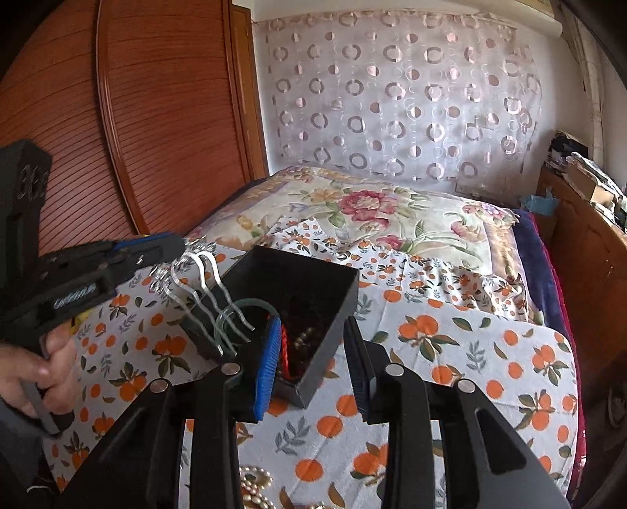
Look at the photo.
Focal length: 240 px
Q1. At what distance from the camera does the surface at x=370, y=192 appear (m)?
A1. 1.144

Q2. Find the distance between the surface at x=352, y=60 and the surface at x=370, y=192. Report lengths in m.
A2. 1.238

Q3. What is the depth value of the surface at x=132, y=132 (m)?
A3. 0.599

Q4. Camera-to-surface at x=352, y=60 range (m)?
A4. 1.356

